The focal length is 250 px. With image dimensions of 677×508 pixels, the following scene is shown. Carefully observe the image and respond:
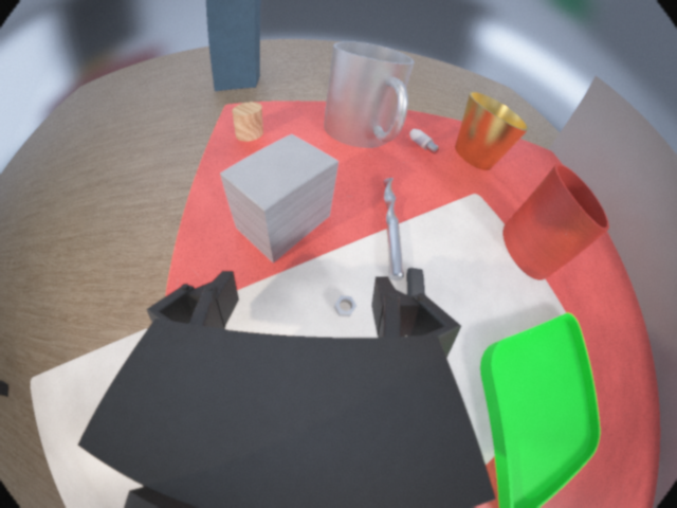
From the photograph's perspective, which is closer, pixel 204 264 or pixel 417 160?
pixel 204 264

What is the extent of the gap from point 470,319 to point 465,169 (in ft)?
0.66

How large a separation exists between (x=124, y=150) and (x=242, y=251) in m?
1.91

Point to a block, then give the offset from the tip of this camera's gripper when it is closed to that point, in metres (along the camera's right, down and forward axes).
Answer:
[280,194], offset (-0.012, -0.054, -0.005)

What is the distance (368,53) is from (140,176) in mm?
1491

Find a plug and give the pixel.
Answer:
(415, 282)

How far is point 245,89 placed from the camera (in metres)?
1.74

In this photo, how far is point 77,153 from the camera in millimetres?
1183

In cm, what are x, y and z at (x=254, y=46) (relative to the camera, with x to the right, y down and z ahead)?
(-65.8, -162.8, 143.0)

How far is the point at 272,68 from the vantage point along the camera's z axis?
207.6cm

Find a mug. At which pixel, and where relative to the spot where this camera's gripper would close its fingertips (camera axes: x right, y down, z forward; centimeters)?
[366,94], offset (4.8, -17.6, 7.1)

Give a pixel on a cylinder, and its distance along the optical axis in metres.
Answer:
(248, 121), 0.232 metres

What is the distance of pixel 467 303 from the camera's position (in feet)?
0.60

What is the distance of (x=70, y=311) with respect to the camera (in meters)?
0.66

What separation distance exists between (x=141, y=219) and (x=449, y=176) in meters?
1.29

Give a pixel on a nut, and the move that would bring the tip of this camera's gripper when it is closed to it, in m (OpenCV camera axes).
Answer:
[349, 302], offset (0.028, 0.012, 0.026)

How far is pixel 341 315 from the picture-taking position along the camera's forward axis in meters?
0.16

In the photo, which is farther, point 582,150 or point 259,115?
point 582,150

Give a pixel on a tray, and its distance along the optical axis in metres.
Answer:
[540, 410], 0.134 metres

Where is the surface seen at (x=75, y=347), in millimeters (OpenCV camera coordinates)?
(-1114, 397, 596)

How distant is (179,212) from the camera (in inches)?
39.83

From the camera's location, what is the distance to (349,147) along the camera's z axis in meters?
0.27

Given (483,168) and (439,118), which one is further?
(439,118)
